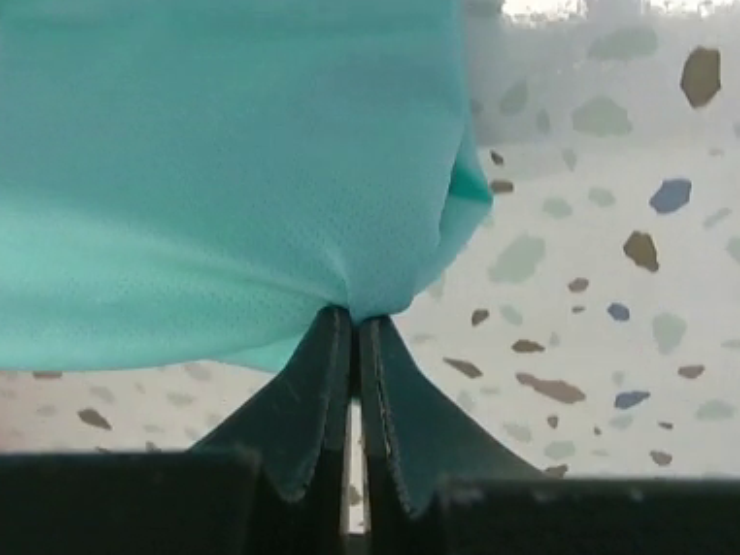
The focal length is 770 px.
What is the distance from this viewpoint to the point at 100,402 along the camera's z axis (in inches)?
16.60

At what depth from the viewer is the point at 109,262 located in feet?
0.49

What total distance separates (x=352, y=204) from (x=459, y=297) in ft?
0.58

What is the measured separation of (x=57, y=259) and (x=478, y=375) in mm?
228

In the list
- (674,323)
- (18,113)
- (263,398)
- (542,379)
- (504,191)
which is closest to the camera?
(263,398)

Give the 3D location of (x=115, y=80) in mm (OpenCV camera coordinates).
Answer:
(-60, -47, 178)

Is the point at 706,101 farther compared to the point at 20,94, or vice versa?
the point at 706,101

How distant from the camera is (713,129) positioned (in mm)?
252

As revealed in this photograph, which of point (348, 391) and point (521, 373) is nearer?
point (348, 391)

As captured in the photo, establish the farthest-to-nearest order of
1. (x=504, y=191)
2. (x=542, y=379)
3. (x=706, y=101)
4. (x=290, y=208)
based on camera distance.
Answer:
1. (x=542, y=379)
2. (x=504, y=191)
3. (x=706, y=101)
4. (x=290, y=208)

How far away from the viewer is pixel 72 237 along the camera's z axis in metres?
0.15

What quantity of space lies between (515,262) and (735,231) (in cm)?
8.0

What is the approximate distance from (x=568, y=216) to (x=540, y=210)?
1.0 cm

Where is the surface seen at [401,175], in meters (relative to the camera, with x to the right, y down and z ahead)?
(0.007, -0.022, 0.162)

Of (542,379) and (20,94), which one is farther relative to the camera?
(542,379)

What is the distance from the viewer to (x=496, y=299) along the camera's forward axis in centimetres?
31.8

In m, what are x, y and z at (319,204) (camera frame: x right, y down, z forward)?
(-0.010, -0.014, 0.147)

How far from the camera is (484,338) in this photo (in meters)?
0.33

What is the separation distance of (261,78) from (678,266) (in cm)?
18.7

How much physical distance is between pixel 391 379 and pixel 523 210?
19.7cm

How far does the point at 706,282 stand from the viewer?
0.29 metres

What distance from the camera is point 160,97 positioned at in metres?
0.17

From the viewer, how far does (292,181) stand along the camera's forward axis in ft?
0.49
